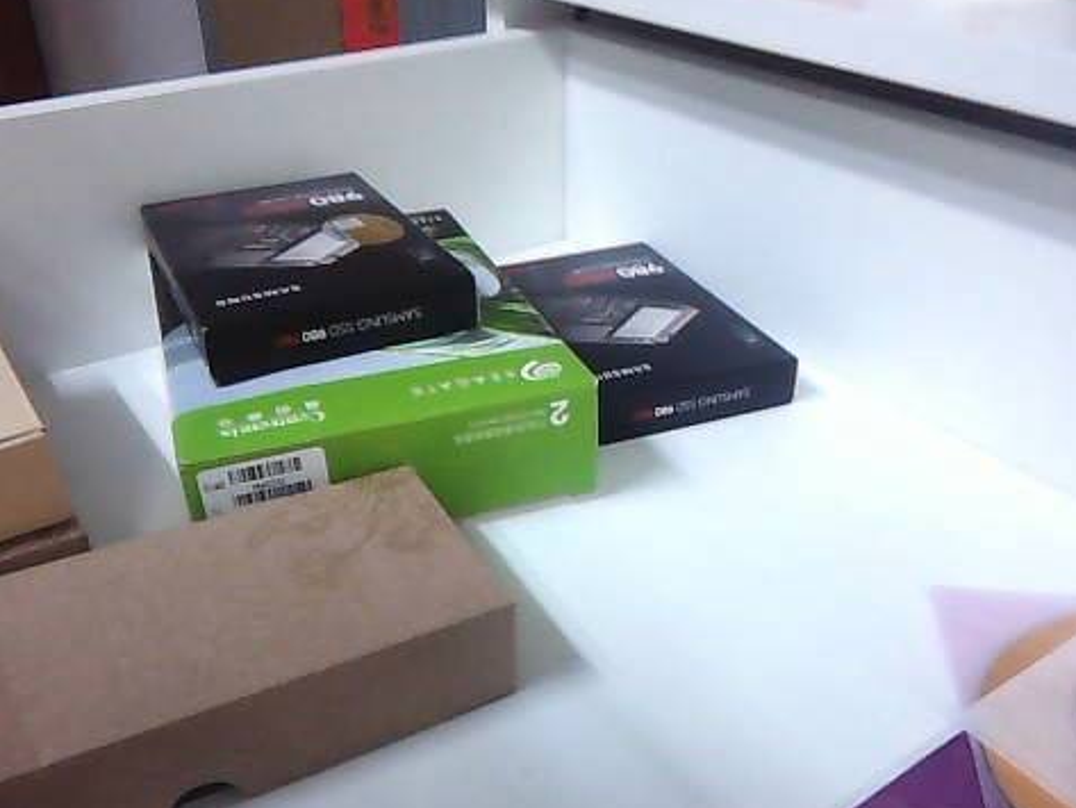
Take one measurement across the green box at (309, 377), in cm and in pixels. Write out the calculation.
Physical size: about 14.1 cm
Opposite edges: (168, 393), (566, 350)
Size in the image = sqrt((566 - 168)^2 + (393 - 350)^2) = 400 px
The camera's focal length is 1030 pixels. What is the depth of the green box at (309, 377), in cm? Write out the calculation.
Distance = focal length * physical size / size in the image = 1030 * 14.1 / 400 = 36.3 cm
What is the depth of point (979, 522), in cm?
36.8
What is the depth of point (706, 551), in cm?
35.8
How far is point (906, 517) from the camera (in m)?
0.372
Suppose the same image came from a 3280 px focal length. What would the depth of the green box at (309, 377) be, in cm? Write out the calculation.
Distance = focal length * physical size / size in the image = 3280 * 14.1 / 400 = 115.6 cm
